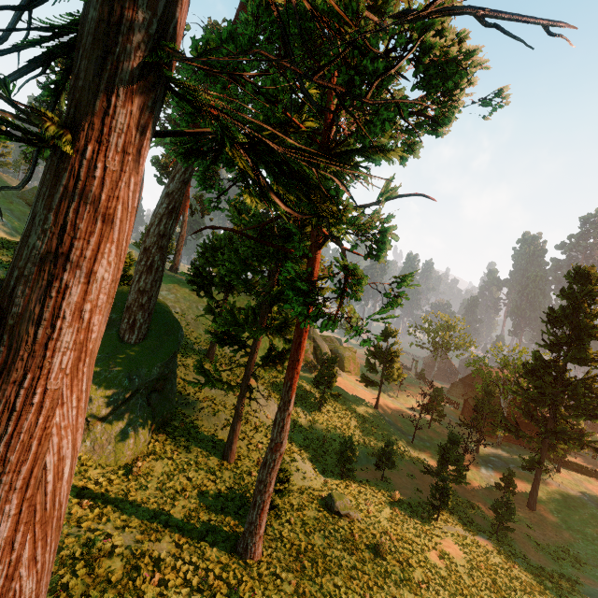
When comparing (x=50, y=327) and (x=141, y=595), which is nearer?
(x=50, y=327)

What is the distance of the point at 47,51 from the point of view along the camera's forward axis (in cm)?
493

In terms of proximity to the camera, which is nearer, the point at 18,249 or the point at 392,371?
the point at 18,249

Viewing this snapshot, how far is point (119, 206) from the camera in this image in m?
4.68

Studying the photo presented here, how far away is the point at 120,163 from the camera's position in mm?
4582

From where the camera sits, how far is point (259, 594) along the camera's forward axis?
10469mm

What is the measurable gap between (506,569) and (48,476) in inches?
1067

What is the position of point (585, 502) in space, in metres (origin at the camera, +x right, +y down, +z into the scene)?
(30.62, 21.73, 31.97)

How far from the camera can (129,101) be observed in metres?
4.52

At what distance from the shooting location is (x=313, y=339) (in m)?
49.3

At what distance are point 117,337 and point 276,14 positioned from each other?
17.0 m

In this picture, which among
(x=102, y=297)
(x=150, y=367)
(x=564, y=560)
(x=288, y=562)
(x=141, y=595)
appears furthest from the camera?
(x=564, y=560)

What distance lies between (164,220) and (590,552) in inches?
1702

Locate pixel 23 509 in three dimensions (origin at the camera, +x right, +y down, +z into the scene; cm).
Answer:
(-394, 302, 429)

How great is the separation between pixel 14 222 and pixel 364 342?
60.8 meters

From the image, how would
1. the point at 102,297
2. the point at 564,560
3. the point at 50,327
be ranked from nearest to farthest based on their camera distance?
the point at 50,327
the point at 102,297
the point at 564,560

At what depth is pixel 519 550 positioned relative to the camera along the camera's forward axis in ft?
78.4

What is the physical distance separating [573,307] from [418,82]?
1174 inches

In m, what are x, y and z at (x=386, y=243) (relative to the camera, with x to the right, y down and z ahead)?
(2.51, -1.60, 8.59)

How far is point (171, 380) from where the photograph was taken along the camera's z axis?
61.9 ft

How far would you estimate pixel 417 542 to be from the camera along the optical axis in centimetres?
1856

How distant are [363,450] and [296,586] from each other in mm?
19331

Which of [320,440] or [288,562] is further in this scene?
[320,440]
